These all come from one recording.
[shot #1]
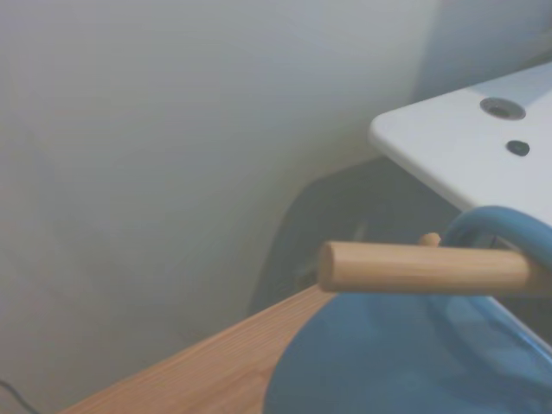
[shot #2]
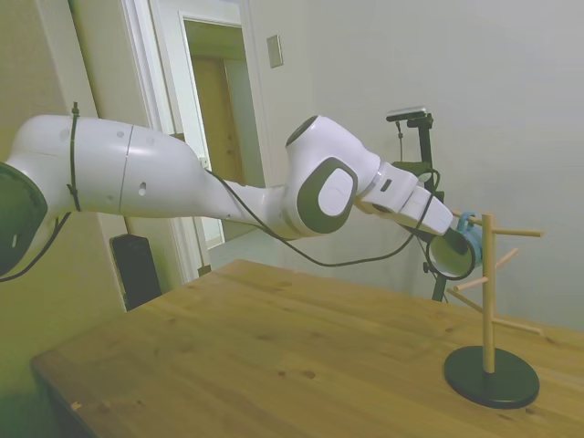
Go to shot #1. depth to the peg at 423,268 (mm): 108
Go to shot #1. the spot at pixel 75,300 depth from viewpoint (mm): 750
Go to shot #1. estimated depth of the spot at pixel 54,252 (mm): 679
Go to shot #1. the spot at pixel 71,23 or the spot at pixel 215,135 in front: spot at pixel 71,23
